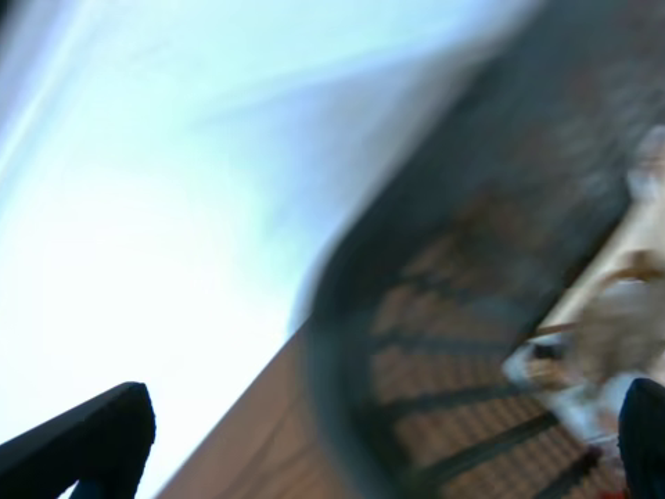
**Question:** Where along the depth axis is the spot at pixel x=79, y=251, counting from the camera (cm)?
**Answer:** 37.8

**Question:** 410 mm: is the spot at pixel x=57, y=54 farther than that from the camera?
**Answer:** no

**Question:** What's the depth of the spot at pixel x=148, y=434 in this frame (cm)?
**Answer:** 9.7

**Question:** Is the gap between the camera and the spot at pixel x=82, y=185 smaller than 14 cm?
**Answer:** no

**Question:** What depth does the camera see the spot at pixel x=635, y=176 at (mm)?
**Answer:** 296

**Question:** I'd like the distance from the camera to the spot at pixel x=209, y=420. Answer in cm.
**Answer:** 64.3

